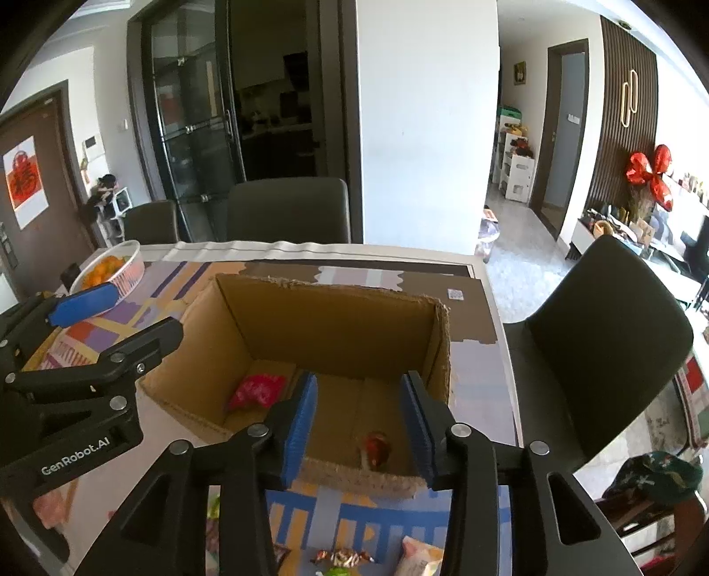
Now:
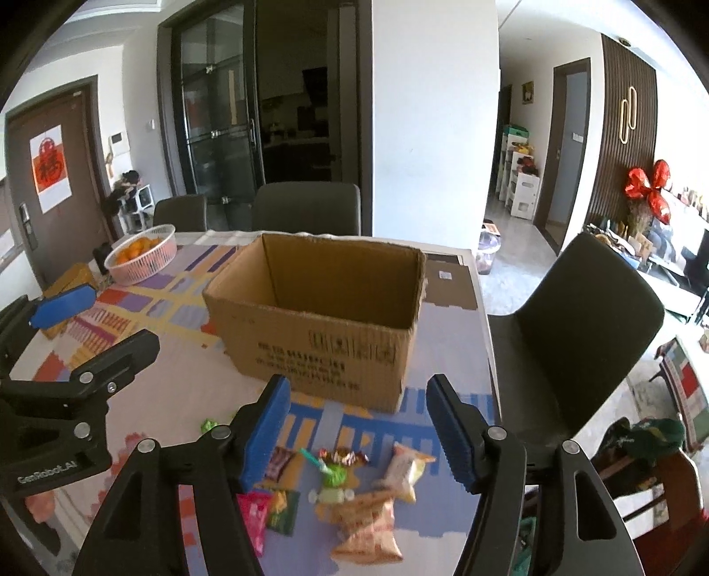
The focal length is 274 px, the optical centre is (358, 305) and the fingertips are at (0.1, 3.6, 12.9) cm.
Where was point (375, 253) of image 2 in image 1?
[373, 303]
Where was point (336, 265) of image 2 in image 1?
[321, 314]
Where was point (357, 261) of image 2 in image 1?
[350, 311]
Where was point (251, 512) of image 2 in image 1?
out of view
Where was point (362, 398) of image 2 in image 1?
[364, 481]
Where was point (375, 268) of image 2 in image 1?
[376, 321]
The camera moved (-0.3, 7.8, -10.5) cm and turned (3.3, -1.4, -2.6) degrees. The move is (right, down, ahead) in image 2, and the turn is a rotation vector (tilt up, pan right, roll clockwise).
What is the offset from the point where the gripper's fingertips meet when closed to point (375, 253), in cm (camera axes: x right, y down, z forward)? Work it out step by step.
Same point in image 1: (373, 303)
Lens distortion: small
Without the rotation = (373, 303) rotated by (-3.3, 1.4, 2.6) degrees = (379, 320)
Disparity in y = 320 − 253 = 67 px
Pixels from centre = 320 − 305 = 15 px
Depth = (focal length × move down − pixels from centre × move ahead) ÷ disparity = (274 × 7.8 − 15 × (-10.5)) ÷ 67 = (2137.2 − (-157.5)) ÷ 67 = 2294.7 ÷ 67 = 34.2 cm
Right of the camera = (x − centre x) × depth ÷ focal length = (375 − 358) × 34.2 ÷ 274 = 2.1 cm
Down from the camera = (y − centre y) × depth ÷ focal length = (253 − 305) × 34.2 ÷ 274 = -6.5 cm
Offset = (right, down, depth) − fingertips = (2.1, -6.5, 34.2) − (0.1, 3.6, 12.9) = (2.0, -10.1, 21.3) cm
Would the fingertips close on that exact spot? no
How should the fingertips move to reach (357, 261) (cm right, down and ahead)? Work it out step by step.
Same point in image 1: (350, 311)
Lens distortion: small
Without the rotation = (350, 311) rotated by (-3.3, 1.4, 2.6) degrees = (356, 327)
Disparity in y = 327 − 261 = 66 px
Pixels from centre = 327 − 305 = 22 px
Depth = (focal length × move down − pixels from centre × move ahead) ÷ disparity = (274 × 7.8 − 22 × (-10.5)) ÷ 66 = (2137.2 − (-231)) ÷ 66 = 2368.2 ÷ 66 = 35.9 cm
Right of the camera = (x − centre x) × depth ÷ focal length = (357 − 358) × 35.9 ÷ 274 = -0.1 cm
Down from the camera = (y − centre y) × depth ÷ focal length = (261 − 305) × 35.9 ÷ 274 = -5.8 cm
Offset = (right, down, depth) − fingertips = (-0.1, -5.8, 35.9) − (0.1, 3.6, 12.9) = (-0.2, -9.4, 23.0) cm
Would the fingertips close on that exact spot? no
